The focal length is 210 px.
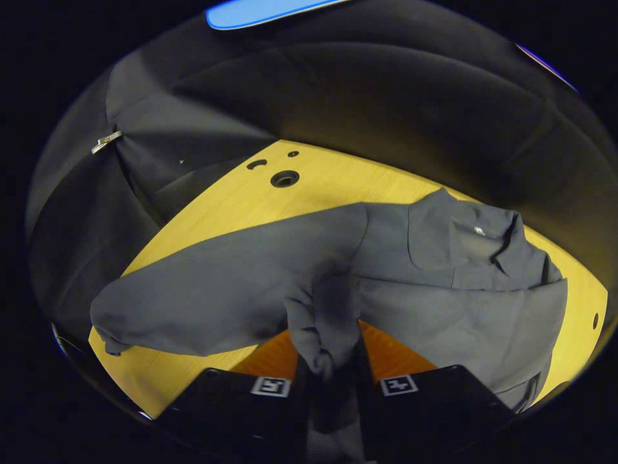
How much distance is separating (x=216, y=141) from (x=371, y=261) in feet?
1.457

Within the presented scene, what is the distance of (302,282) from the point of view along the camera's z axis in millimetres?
219

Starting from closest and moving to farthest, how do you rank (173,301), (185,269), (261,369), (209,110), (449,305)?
1. (261,369)
2. (449,305)
3. (173,301)
4. (185,269)
5. (209,110)

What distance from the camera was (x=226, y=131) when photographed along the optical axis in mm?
391

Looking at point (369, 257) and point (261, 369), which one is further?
point (369, 257)

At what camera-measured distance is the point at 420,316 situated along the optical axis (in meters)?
0.164

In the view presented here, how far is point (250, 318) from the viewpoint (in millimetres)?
202

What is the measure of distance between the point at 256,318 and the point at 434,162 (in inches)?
13.52

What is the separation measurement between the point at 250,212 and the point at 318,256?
13.8cm

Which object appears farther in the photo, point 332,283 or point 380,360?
point 332,283

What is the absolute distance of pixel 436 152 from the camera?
0.778 feet

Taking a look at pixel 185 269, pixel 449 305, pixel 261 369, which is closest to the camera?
pixel 261 369

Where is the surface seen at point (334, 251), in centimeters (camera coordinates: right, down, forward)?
(3.0, 2.5, 24.0)

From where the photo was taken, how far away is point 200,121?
0.353 m

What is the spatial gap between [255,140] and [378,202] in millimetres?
320

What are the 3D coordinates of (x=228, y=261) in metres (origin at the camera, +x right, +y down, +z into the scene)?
(-0.105, 0.043, 0.251)

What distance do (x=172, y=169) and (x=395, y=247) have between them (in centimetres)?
58.8

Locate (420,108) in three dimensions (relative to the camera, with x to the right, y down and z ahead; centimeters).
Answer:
(13.0, -17.2, 18.1)

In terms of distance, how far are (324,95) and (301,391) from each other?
346mm

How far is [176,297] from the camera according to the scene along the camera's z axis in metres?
0.223

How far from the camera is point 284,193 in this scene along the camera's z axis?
0.321 meters

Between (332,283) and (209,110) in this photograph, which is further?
(209,110)

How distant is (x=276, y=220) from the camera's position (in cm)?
29.0
